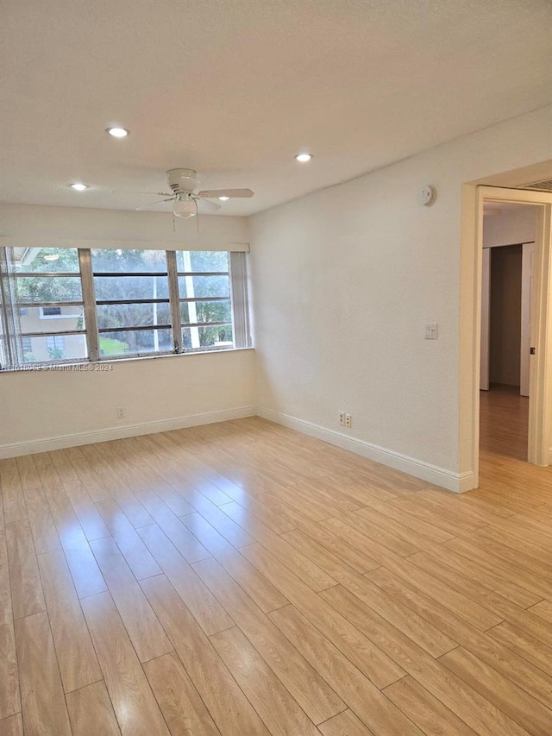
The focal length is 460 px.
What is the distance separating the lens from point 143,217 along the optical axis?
5.27 metres

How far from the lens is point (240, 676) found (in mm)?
1896

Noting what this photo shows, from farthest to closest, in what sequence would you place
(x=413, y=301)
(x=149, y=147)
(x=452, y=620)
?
(x=413, y=301), (x=149, y=147), (x=452, y=620)

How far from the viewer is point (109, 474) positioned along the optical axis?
4277 mm

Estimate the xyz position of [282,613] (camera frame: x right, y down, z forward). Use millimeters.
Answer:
(32, 1200, 2268)

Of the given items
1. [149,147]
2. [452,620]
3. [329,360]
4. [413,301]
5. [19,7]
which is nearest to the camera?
[19,7]

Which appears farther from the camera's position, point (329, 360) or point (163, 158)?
point (329, 360)

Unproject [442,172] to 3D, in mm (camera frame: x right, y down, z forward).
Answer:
(1203, -1418, 3352)

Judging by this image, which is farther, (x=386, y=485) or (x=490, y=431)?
(x=490, y=431)

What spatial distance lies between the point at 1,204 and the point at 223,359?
9.48ft

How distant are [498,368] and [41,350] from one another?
663 centimetres

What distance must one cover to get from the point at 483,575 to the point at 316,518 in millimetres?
1123

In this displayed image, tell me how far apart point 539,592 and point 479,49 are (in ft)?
8.42

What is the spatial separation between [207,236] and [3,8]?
4.13m

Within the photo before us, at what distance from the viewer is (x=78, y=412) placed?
5.12 m

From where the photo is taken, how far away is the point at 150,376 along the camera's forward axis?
5477 millimetres

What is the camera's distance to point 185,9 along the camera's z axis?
64.9 inches

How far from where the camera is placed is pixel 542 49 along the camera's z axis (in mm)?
2035

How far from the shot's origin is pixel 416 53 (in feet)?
6.65

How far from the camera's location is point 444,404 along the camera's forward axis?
354 cm

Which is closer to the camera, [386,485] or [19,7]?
[19,7]

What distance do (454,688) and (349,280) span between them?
329 centimetres

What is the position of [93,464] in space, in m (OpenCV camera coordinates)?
(-1.79, 0.95, 4.55)
